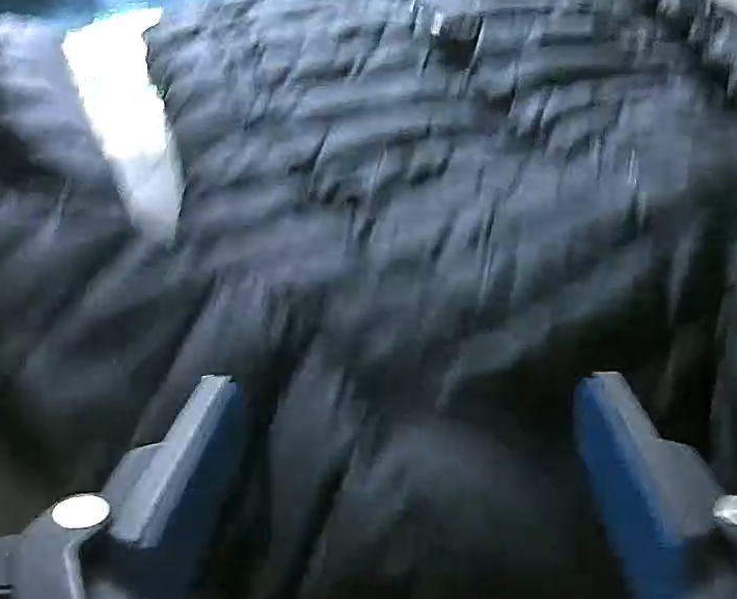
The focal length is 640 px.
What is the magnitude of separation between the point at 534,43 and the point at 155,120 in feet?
1.04

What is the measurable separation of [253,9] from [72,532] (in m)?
0.54

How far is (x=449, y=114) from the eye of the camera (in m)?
0.43

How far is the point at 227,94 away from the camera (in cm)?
44.7

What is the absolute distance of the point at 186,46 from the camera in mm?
498

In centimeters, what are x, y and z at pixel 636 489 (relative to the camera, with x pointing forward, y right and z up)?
(9.0, 4.0, -3.0)

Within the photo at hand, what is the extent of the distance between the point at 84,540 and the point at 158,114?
45.7 cm

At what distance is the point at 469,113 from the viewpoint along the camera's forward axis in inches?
16.96

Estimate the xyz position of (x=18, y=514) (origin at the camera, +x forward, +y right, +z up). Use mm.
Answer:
(275, -173, -113)

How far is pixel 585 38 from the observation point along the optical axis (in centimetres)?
50.2

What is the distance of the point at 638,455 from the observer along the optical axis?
96 mm

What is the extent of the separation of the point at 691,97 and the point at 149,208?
0.42m

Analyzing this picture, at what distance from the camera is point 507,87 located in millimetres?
446

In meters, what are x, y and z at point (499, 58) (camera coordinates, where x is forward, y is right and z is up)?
(0.476, 0.104, 0.189)

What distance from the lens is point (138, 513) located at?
0.09 metres

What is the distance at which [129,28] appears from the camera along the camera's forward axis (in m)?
0.56
